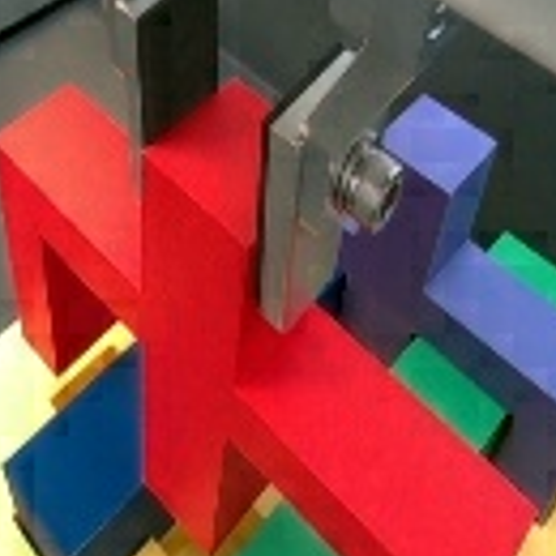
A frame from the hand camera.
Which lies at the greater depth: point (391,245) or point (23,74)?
point (23,74)
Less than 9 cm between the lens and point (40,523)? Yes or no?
no
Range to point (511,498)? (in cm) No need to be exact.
approx. 14 cm
